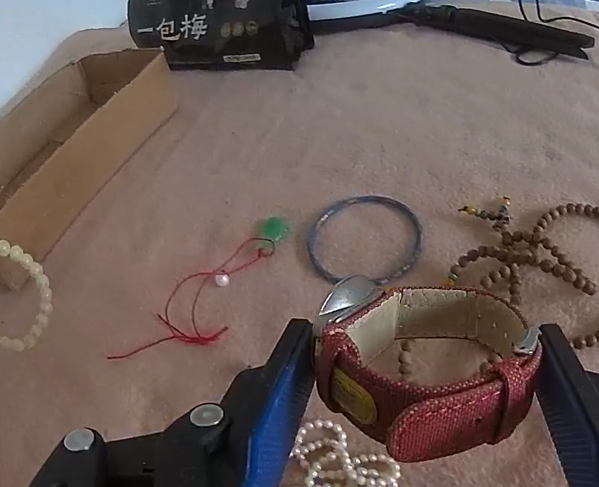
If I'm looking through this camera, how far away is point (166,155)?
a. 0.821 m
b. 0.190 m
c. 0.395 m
c.
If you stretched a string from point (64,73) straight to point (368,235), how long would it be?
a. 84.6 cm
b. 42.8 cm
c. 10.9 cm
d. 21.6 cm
b.
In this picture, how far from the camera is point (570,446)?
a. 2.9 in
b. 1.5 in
a.
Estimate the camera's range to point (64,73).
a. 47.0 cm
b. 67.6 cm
a.
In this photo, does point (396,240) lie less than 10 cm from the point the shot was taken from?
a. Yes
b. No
b.
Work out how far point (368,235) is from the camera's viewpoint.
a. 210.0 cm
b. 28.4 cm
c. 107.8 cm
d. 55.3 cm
b.
